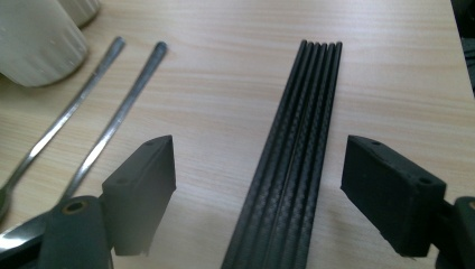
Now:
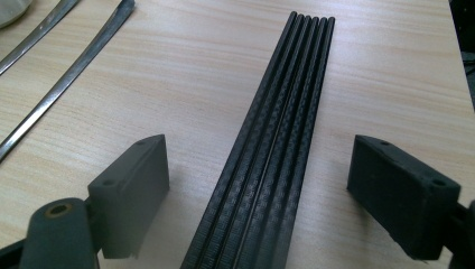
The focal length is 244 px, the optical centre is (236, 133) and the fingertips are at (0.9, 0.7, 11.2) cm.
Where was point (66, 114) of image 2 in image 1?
[121, 146]
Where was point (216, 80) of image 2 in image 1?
[239, 108]
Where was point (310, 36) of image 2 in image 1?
[320, 61]
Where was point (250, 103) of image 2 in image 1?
[270, 127]
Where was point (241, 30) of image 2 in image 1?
[258, 61]
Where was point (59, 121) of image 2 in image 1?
[117, 152]
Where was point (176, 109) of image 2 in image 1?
[207, 136]
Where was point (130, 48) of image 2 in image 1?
[166, 86]
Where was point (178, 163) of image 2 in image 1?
[213, 182]
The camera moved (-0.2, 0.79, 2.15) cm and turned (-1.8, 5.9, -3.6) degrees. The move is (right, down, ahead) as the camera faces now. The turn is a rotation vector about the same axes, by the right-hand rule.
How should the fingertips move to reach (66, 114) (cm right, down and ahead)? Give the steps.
Match in image 1: (121, 146)
Lens distortion: small
With the camera's turn undone = (121, 146) rotated by (1.8, -5.9, 3.6) degrees = (88, 130)
Parallax in x = 88 - 66 = 22 px
Pixels from centre = 88 - 236 = -148 px
Depth = (focal length * move right - pixels from centre * move ahead) / parallax = (244 * (-0.2) - (-148) * 2.15) / 22 = (-48.8 - (-318.2)) / 22 = 269.4 / 22 = 12.2 cm
Right of the camera = (x - centre x) * depth / focal length = (66 - 236) * 12.2 / 244 = -8.5 cm
Down from the camera = (y - centre y) * depth / focal length = (114 - 133) * 12.2 / 244 = -0.9 cm
From the fingertips = (right, down, depth) - fingertips = (-8.5, -0.9, 12.2) - (0.9, 0.7, 11.2) = (-9.4, -1.6, 1.0) cm
Between the fingers? no
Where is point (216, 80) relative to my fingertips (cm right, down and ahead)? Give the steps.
Match in image 1: (239, 108)
Lens distortion: small
With the camera's turn undone = (239, 108) rotated by (1.8, -5.9, 3.6) degrees = (216, 100)
Parallax in y = 100 - 80 = 20 px
Pixels from centre = 100 - 133 = -33 px
Depth = (focal length * move down - pixels from centre * move ahead) / parallax = (244 * 0.79 - (-33) * 2.15) / 20 = (192.76 - (-70.95)) / 20 = 263.71 / 20 = 13.2 cm
Right of the camera = (x - centre x) * depth / focal length = (216 - 236) * 13.2 / 244 = -1.1 cm
Down from the camera = (y - centre y) * depth / focal length = (80 - 133) * 13.2 / 244 = -2.9 cm
From the fingertips = (right, down, depth) - fingertips = (-1.1, -2.9, 13.2) - (0.9, 0.7, 11.2) = (-2.0, -3.6, 2.0) cm
Between the fingers? no
